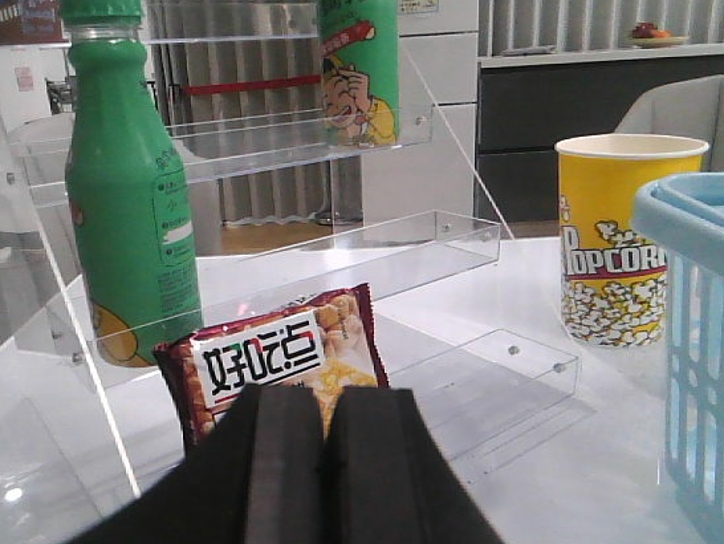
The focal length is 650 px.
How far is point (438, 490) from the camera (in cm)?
8.4
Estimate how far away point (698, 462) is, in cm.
36.1
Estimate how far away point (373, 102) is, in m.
0.527
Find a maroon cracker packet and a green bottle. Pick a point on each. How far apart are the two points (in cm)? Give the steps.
Maroon cracker packet: at (276, 369), depth ≈ 37.2 cm
Green bottle: at (130, 210), depth ≈ 35.3 cm
Difference in the image plane ≈ 11.8 cm
Depth difference = 37.2 − 35.3 = 1.9 cm
Distance = √(difference in the image plane² + depth difference²) = √(11.8² + 1.9²) = 12.0 cm
